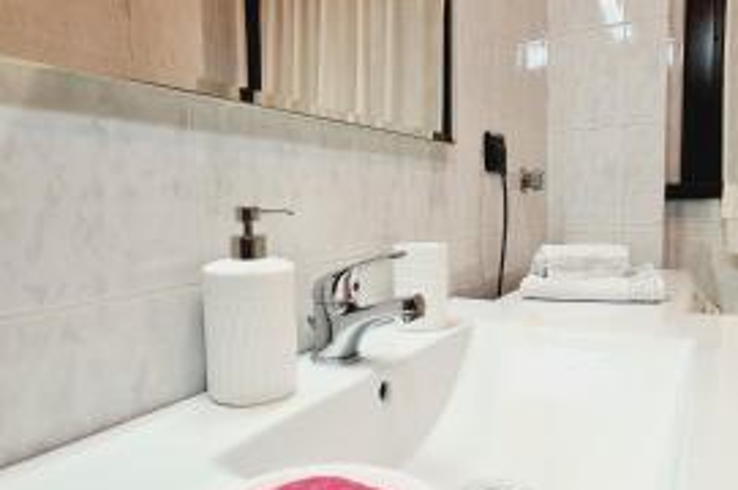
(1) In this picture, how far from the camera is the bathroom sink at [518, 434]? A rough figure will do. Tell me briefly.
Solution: Approximately 65 centimetres.
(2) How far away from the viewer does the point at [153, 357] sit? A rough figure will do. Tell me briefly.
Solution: Its depth is about 50 centimetres.
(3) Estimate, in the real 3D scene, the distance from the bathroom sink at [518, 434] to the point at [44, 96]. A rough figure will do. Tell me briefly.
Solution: approx 46 centimetres
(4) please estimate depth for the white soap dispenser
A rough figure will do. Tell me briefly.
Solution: Roughly 50 centimetres from the viewpoint.
